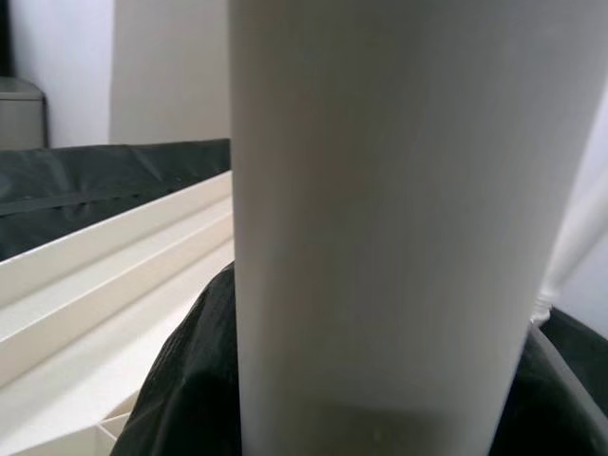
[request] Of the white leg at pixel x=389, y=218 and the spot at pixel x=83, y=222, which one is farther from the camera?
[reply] the spot at pixel x=83, y=222
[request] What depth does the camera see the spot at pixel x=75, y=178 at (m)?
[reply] 0.384 m
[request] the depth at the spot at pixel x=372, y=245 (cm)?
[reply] 5.0 cm
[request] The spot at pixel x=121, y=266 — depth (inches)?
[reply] 12.1 in
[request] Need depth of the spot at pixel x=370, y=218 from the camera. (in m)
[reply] 0.049 m
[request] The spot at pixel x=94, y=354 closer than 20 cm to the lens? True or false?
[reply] false
